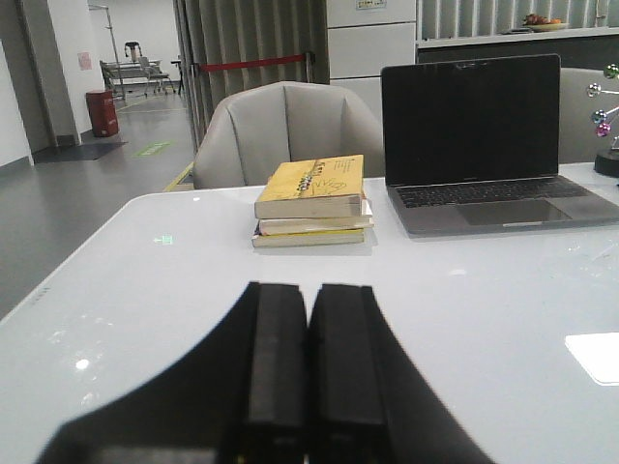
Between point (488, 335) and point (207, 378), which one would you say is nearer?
point (207, 378)

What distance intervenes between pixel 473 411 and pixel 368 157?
79.4 centimetres

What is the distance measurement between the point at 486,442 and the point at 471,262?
269 mm

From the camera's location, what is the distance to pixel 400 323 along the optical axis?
45.9 centimetres

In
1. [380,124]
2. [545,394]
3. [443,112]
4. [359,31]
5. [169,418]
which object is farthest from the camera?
[359,31]

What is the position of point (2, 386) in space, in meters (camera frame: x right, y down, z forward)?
(-0.267, 0.153, 0.414)

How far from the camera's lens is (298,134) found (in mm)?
1181

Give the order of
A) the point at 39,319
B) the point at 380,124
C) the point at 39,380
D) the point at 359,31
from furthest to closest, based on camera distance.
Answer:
the point at 359,31 > the point at 380,124 > the point at 39,319 > the point at 39,380

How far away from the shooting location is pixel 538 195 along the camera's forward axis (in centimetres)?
73.5

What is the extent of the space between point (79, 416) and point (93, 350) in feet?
0.404

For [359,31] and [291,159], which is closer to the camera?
[291,159]

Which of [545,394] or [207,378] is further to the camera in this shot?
[545,394]

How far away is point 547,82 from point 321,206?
1.538 ft

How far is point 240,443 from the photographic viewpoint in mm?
71

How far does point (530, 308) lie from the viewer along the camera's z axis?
0.466 m

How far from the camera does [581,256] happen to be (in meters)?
0.559

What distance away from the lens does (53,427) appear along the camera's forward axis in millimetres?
364

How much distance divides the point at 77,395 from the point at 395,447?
0.407m

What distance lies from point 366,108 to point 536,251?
2.191 feet

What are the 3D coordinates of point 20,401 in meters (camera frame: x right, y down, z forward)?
(-0.239, 0.158, 0.394)

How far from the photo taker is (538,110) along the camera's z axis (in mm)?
807

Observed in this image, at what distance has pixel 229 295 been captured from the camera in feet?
1.750

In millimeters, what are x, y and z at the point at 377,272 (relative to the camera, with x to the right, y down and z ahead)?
(79, 73, 558)
